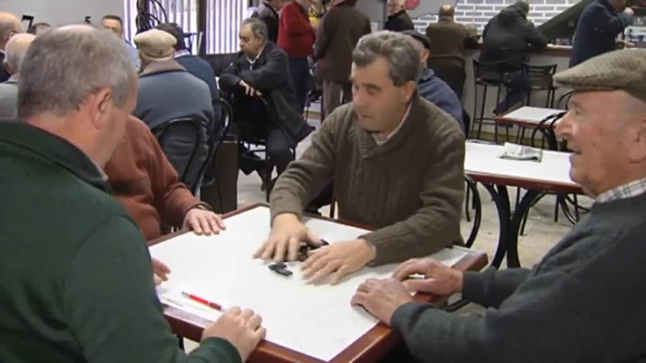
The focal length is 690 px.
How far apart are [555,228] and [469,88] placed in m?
3.26

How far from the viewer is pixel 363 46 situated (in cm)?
198

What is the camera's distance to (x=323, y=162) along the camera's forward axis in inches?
85.2

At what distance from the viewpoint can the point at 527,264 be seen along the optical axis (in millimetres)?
3715

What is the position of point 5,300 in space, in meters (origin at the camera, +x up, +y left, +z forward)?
(-0.17, 0.45, 0.98)

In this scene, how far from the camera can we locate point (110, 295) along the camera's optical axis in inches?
38.0

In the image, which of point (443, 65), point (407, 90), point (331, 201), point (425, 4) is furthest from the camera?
point (425, 4)

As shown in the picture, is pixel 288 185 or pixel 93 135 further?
pixel 288 185

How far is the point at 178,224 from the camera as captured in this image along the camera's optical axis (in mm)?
2168

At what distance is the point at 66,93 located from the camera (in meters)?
1.08

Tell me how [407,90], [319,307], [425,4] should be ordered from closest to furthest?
[319,307]
[407,90]
[425,4]

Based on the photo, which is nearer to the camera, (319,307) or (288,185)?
(319,307)

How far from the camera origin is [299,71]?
20.1 ft

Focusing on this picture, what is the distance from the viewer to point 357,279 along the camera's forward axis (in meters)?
1.62

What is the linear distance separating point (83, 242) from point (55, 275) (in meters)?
0.06

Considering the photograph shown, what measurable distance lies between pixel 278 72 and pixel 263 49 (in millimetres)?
260

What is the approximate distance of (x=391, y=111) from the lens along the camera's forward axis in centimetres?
202

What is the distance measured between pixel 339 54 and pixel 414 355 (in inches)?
190

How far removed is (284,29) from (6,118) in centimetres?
513

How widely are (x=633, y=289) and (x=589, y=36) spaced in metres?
4.62

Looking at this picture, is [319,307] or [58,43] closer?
[58,43]

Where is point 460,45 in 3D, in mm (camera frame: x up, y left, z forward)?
(1334, -1344, 6750)

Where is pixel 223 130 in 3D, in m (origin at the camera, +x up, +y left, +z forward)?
(0.26, 0.52, 3.60)
